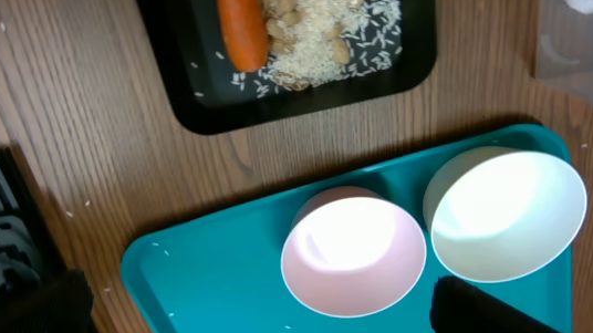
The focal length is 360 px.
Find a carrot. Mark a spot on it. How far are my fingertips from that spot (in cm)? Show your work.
Where the fingertips would meet: at (258, 289), depth ≈ 9.5 cm
Carrot: at (237, 2), depth ≈ 24.0 cm
Ahead = object depth - fingertip depth = 24.0 - 9.5 = 14.5 cm
Right of the fingertips ≈ -1.6 cm
Down from the fingertips ≈ -14.0 cm
Distance = √(ahead² + right² + down²) = √(14.5² + (-1.6)² + (-14.0)²) = 20.2 cm
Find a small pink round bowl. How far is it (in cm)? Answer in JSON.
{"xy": [353, 257], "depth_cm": 34.4}
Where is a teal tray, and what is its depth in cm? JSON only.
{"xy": [200, 268], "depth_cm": 35.4}
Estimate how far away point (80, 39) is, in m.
0.27
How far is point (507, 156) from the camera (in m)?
0.27
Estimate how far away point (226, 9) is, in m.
0.24
